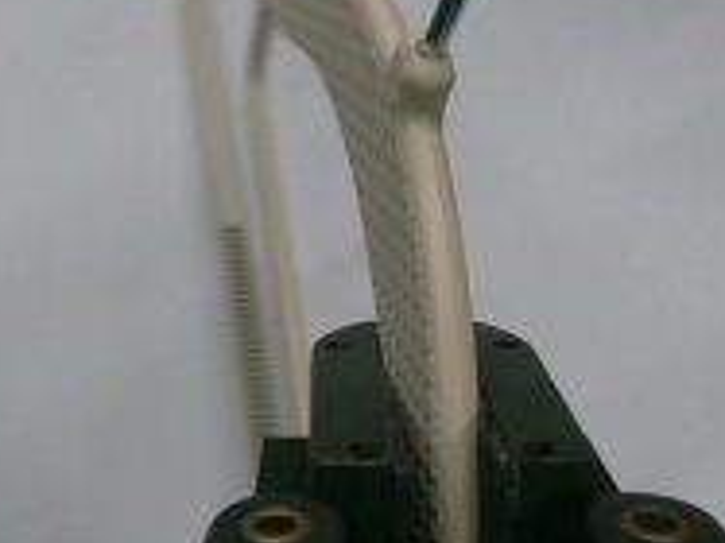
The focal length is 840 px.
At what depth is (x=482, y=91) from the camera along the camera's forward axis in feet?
0.878

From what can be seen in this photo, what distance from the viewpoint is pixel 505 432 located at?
7.8 cm

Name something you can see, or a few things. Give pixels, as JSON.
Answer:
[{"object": "ribbed hanger", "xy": [397, 153]}]

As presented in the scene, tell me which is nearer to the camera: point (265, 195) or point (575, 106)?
point (265, 195)

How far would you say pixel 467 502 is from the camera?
0.079 metres

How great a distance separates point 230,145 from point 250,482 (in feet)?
0.347

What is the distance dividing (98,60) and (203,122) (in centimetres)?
4.5

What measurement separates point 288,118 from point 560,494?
0.202m

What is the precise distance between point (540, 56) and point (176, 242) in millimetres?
131

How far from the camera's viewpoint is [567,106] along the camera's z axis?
265mm

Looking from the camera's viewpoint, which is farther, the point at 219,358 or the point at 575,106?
the point at 575,106

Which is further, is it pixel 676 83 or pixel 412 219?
pixel 676 83

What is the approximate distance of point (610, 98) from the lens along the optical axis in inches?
10.48

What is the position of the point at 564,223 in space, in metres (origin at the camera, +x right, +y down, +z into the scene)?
(0.056, -0.013, 0.240)

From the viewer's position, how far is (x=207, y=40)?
0.914 feet

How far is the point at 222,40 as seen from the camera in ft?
0.915

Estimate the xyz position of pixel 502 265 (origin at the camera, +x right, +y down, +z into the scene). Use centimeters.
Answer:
(3.7, -0.1, 23.0)

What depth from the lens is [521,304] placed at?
0.223 metres
